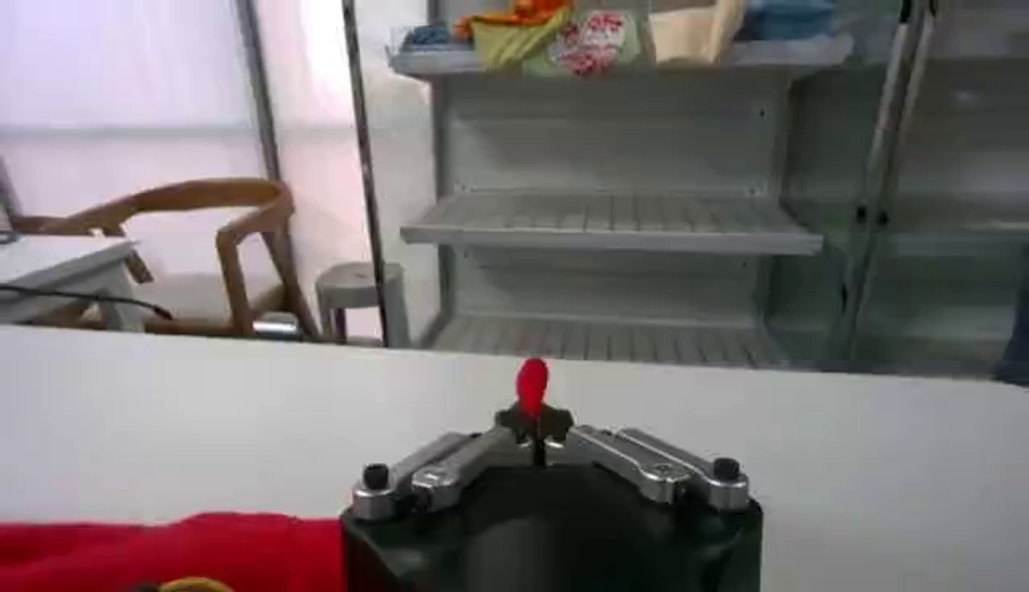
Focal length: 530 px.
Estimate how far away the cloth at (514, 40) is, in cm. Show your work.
True size ≈ 16.1 cm
Opposite edges: (474, 46), (554, 35)
Apparent size = √((554 − 474)² + (46 − 35)²) = 81 px
Distance from the camera = focal length × true size ÷ apparent size = 530 × 16.1 ÷ 81 = 105.3 cm
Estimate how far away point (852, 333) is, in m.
1.027
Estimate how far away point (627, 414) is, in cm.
41.2
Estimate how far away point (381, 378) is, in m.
0.471
